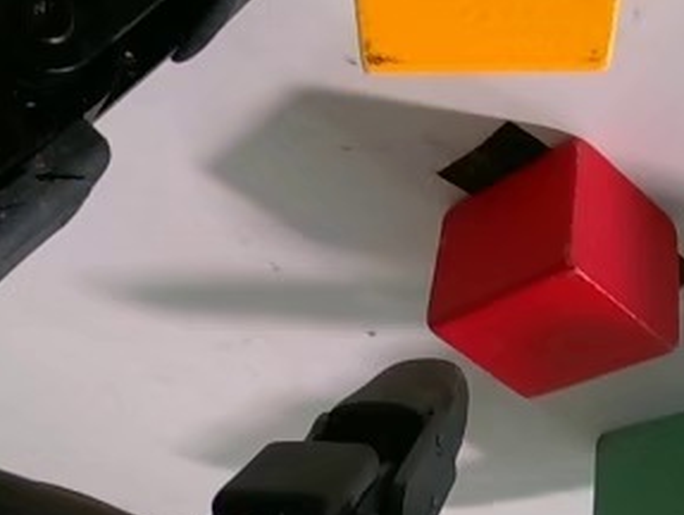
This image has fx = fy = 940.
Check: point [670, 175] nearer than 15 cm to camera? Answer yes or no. No
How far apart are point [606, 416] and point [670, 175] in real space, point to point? Roughly 12.5 cm in a straight line.
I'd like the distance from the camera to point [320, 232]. That's 31.7 cm.
